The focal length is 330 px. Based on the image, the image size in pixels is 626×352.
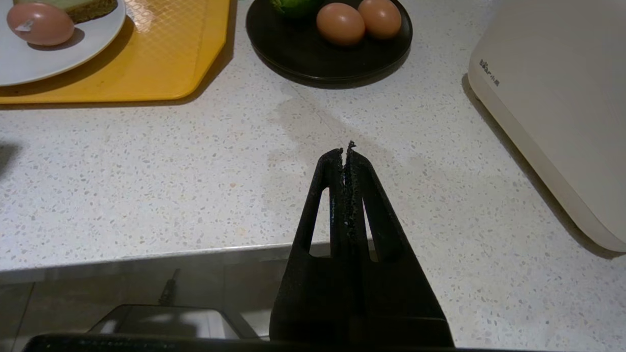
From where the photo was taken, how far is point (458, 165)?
33.6cm

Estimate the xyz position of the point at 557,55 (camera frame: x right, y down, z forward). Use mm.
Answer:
(198, -98, 266)

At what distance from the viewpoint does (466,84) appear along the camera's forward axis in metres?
0.392

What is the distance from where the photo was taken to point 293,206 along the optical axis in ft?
0.984

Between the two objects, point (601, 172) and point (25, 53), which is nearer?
point (601, 172)

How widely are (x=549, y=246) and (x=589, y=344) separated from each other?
8.0 centimetres

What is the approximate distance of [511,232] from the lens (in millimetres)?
303

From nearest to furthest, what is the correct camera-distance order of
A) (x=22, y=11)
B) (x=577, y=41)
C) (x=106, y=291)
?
(x=577, y=41) → (x=106, y=291) → (x=22, y=11)

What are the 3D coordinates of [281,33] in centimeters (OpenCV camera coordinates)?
(-3.9, -17.6, 40.8)

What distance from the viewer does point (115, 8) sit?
1.331 feet

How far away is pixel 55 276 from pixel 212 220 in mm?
135

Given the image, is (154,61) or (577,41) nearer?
(577,41)

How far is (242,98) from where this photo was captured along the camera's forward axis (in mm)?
363

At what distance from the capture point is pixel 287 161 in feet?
1.063

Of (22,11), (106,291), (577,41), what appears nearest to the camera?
(577,41)

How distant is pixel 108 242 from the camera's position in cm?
27.4

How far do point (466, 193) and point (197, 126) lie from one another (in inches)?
10.99

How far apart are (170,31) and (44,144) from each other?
19.5cm

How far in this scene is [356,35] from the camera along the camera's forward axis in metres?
0.378

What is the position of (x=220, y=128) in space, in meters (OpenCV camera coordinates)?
(-0.095, -0.049, 0.340)

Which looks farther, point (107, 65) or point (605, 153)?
point (107, 65)

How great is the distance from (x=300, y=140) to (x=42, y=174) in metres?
0.245

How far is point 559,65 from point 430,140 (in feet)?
0.405
